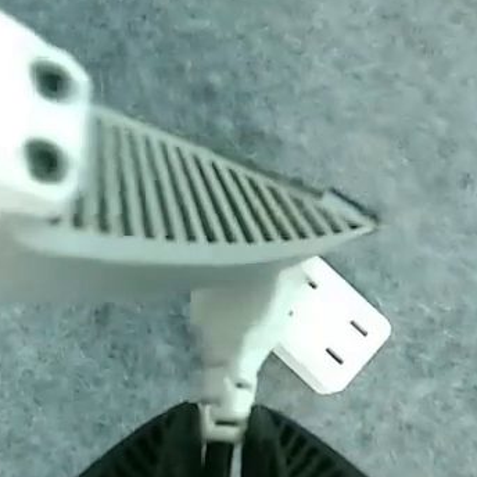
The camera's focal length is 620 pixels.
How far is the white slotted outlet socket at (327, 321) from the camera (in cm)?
19.6
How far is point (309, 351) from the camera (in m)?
0.190
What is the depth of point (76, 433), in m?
0.197
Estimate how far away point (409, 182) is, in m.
0.228
